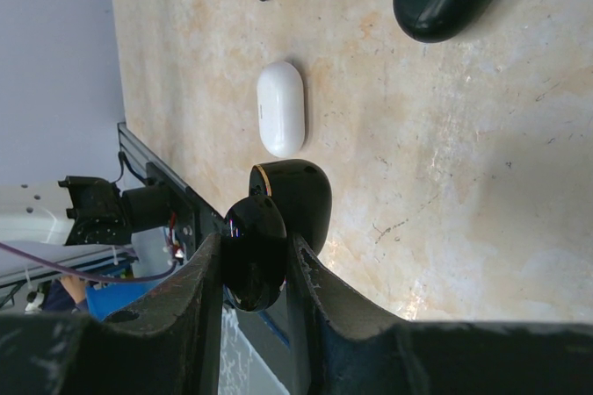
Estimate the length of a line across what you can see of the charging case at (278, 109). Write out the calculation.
Actual size ≈ 3.3 cm
Opposite edges: (258, 110), (303, 108)
Apparent size = sqrt((303 - 258)^2 + (110 - 108)^2) = 45 px
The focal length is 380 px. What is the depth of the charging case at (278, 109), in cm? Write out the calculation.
Depth = focal length * actual size / apparent size = 380 * 3.3 / 45 = 27.9 cm
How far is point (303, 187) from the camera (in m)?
0.141
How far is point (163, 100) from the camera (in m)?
0.522
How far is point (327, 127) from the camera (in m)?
0.255
